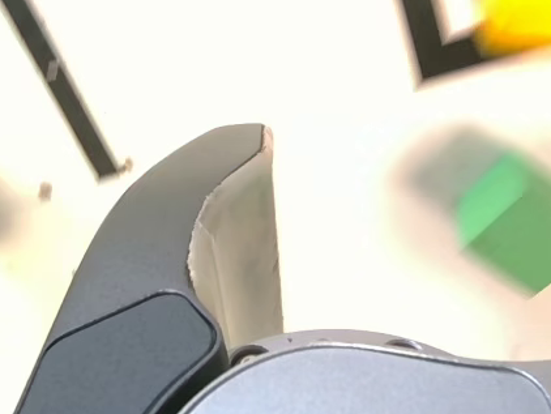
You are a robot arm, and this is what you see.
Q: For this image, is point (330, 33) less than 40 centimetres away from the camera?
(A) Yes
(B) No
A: A
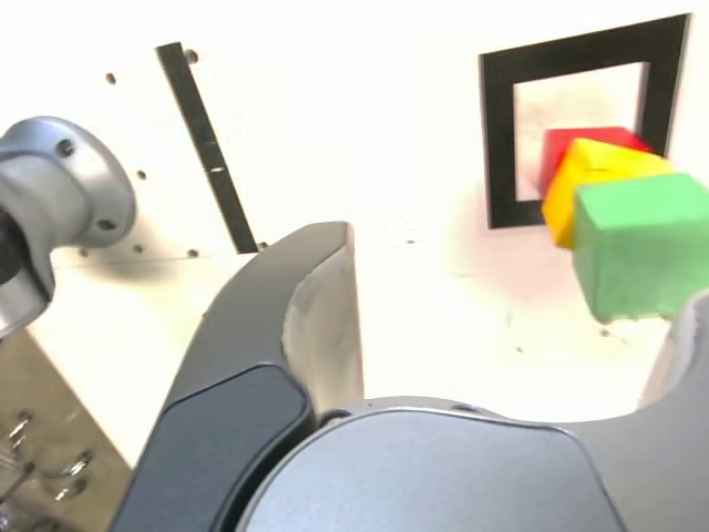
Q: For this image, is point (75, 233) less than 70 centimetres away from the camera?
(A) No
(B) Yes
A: B
